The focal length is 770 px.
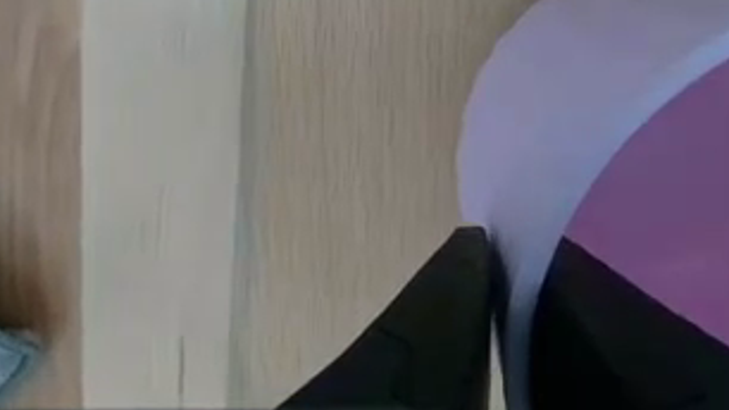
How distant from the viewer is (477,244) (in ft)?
0.319

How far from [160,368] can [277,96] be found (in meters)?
0.094

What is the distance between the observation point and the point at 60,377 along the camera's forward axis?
250mm

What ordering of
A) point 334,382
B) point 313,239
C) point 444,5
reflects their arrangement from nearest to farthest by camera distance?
point 334,382 < point 444,5 < point 313,239

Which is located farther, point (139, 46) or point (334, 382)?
point (139, 46)

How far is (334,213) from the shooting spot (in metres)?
0.229

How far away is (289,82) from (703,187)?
0.112m

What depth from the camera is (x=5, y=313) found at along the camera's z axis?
0.243 m

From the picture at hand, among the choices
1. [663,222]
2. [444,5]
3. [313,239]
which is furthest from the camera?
[313,239]

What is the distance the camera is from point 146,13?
210 mm

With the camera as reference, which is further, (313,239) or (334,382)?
(313,239)

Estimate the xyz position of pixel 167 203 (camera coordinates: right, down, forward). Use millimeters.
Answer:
(-56, -1, 230)

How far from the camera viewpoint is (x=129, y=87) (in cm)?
21.8

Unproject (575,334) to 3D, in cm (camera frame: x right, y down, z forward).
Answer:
(2.1, 1.3, 7.6)

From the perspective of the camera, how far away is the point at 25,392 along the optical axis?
253mm

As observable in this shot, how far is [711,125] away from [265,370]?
0.152 m

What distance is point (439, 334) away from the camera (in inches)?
2.87

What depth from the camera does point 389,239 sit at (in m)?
0.232

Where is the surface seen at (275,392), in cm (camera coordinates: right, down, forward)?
(-2.7, 5.8, 25.1)

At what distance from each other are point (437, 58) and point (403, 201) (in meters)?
0.043

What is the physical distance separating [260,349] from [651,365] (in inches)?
7.54
